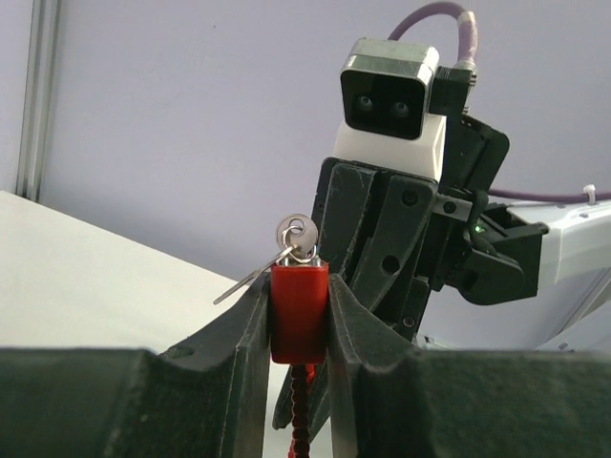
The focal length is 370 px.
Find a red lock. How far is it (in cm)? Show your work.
Pixel: (300, 286)
Edges: (299, 264), (299, 364)
Span in pixels = 364 − 264 = 100 px
Actual span ≈ 3.2 cm
Depth = focal length × actual span / span in pixels = 370 × 3.2 / 100 = 11.8 cm
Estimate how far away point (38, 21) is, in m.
0.569
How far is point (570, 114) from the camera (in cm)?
57.0
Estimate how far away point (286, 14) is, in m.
0.554
